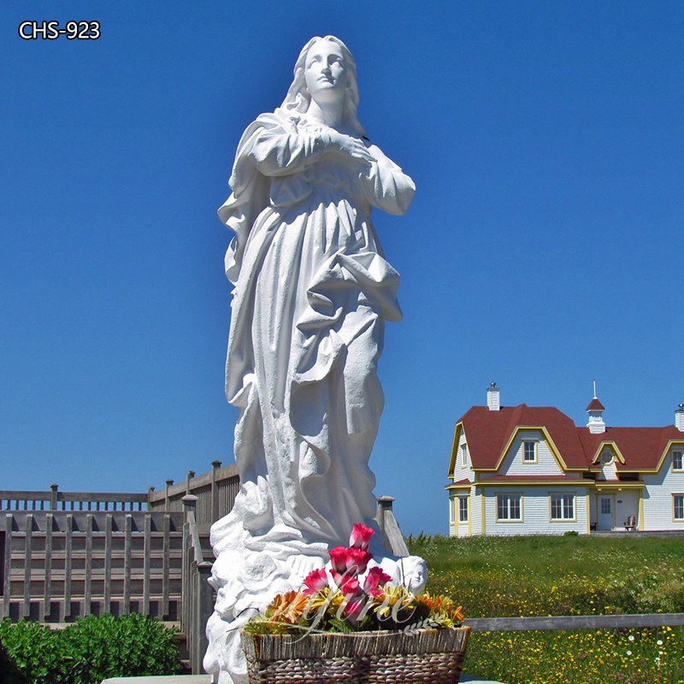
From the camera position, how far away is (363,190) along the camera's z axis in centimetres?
561

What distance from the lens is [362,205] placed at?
5.68 m

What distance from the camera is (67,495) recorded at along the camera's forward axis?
15.7 m

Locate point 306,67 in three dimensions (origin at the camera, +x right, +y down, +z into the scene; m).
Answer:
(-0.22, -1.67, 5.81)

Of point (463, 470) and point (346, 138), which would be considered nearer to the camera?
point (346, 138)

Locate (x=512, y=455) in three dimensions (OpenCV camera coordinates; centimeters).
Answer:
(653, 434, 3647)

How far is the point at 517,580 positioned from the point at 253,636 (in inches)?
487

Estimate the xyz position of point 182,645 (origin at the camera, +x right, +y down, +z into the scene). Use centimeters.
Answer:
(-132, 251, 786)

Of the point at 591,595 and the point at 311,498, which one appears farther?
the point at 591,595

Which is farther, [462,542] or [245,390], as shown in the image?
[462,542]

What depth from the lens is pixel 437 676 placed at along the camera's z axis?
3385mm

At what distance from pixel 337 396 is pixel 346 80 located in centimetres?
199

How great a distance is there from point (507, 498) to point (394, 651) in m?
34.3

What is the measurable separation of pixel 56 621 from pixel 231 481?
1.93 metres

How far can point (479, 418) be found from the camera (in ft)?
123

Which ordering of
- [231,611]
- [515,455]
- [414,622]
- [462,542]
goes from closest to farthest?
1. [414,622]
2. [231,611]
3. [462,542]
4. [515,455]

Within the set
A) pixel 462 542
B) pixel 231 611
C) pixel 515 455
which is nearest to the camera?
pixel 231 611

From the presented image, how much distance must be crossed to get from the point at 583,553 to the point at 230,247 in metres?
18.8

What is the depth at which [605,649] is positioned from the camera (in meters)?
8.99

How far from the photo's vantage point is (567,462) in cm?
3669

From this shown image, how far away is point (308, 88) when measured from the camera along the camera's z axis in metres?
5.82

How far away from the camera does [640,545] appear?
26.0m

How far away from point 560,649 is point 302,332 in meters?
5.28
